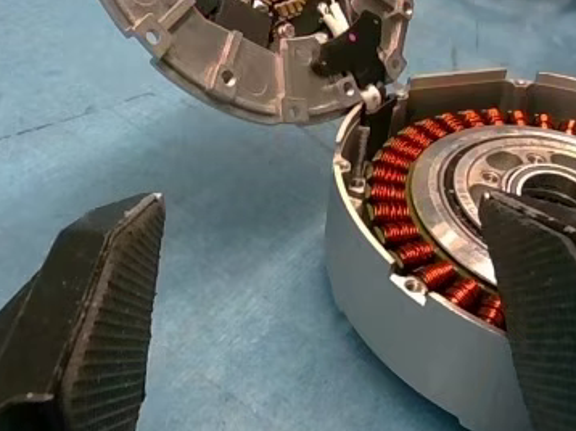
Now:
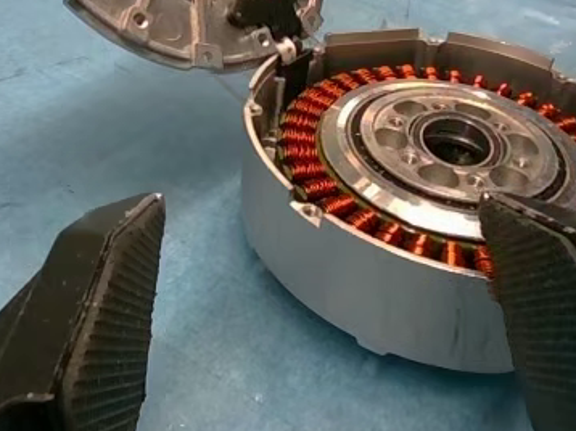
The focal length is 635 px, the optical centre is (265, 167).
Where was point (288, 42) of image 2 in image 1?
[373, 89]
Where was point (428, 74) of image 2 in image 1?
[517, 119]
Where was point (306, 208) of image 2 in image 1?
[408, 282]
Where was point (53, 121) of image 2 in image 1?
[126, 163]
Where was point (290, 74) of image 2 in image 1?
[373, 122]
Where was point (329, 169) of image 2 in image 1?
[423, 231]
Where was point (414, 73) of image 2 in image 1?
[501, 117]
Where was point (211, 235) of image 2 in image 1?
[294, 290]
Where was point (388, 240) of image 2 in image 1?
[492, 318]
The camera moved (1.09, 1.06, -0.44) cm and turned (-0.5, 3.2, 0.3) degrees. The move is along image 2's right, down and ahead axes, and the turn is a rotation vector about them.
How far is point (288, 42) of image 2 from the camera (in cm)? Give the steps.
Match in image 1: (373, 89)
Lens distortion: small
Without the rotation = (373, 89) rotated by (0.5, -3.2, -0.3) degrees = (336, 84)
Parallax in x = 336 - 288 = 48 px
Pixels from centre = 336 - 265 = 71 px
Depth = (focal length * move right - pixels from centre * move ahead) / parallax = (635 * 1.09 - 71 * (-0.44)) / 48 = (692.15 - (-31.24)) / 48 = 723.39 / 48 = 15.1 cm
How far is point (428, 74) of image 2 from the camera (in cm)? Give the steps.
Match in image 1: (517, 119)
Lens distortion: small
Without the rotation = (517, 119) rotated by (0.5, -3.2, -0.3) degrees = (477, 113)
Parallax in x = 477 - 428 = 49 px
Pixels from centre = 477 - 265 = 212 px
Depth = (focal length * move right - pixels from centre * move ahead) / parallax = (635 * 1.09 - 212 * (-0.44)) / 49 = (692.15 - (-93.28)) / 49 = 785.43 / 49 = 16.0 cm
